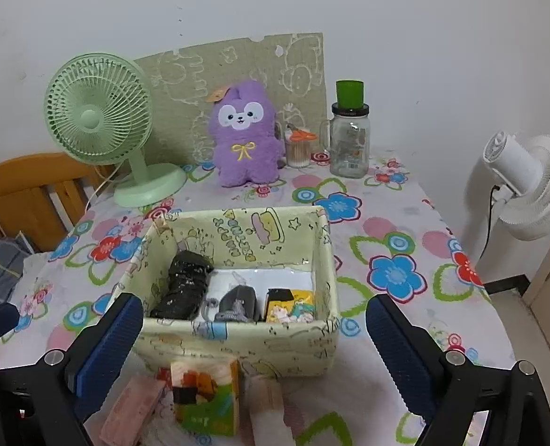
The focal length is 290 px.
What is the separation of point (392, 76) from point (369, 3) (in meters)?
0.180

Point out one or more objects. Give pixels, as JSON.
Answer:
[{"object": "white standing fan", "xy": [533, 186]}]

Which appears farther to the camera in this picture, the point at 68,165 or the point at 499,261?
the point at 499,261

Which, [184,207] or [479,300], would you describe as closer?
[479,300]

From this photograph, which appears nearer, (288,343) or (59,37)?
(288,343)

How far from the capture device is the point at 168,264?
0.330 meters

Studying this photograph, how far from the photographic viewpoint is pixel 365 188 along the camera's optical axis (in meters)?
0.523

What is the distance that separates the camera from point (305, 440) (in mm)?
201

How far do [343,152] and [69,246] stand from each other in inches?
22.07

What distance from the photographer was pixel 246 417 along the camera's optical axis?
223 mm

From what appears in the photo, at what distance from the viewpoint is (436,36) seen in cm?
49.5

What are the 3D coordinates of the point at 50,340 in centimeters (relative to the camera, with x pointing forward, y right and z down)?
(28.4, -30.4, 16.6)

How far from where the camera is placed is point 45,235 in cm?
79.4

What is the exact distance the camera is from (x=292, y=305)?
0.946 feet

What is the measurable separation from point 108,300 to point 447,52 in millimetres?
850

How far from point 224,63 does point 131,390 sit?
2.014ft

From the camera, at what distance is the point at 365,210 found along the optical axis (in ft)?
1.532

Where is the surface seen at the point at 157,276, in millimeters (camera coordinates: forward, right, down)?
(300, -130, 60)
